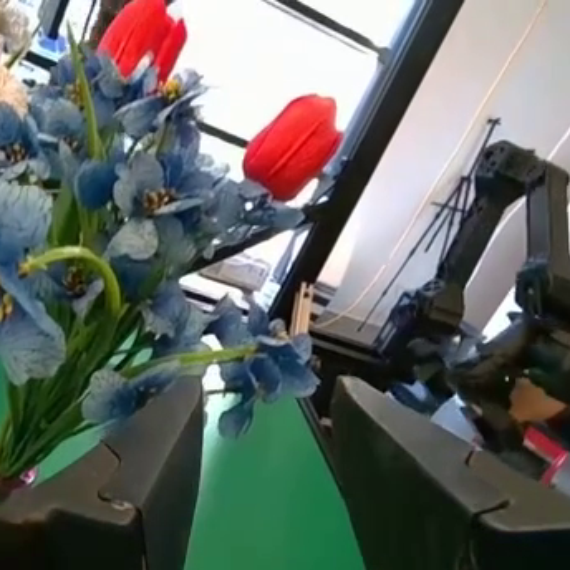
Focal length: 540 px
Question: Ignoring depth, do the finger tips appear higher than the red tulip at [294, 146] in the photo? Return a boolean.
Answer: False.

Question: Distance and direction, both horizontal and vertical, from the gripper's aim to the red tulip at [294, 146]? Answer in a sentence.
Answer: Lining the jaws up with the red tulip at [294, 146] requires a translation of 2.2 cm right and 4.2 cm up.

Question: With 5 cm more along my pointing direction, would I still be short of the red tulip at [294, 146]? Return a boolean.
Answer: True

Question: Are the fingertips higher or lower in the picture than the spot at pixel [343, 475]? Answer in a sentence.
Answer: In the picture, the fingertips appear higher than the spot at pixel [343, 475].

